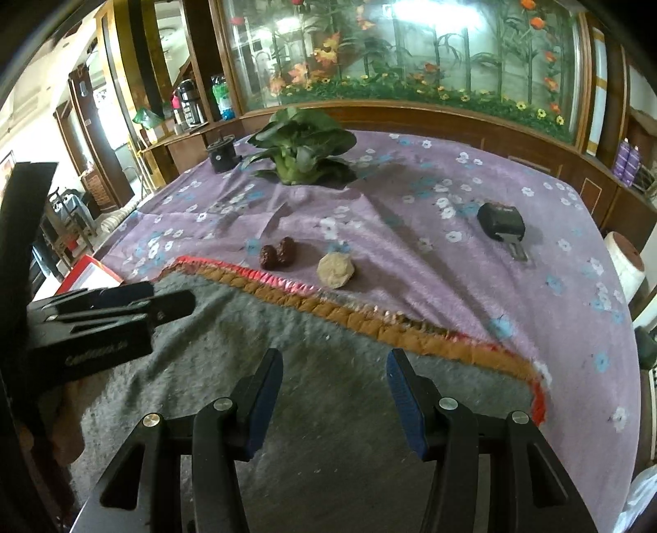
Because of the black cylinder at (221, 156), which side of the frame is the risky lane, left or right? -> Left.
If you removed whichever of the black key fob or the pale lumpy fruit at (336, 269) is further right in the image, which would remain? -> The pale lumpy fruit.
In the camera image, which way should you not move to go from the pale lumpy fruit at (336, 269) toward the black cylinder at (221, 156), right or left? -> Right.
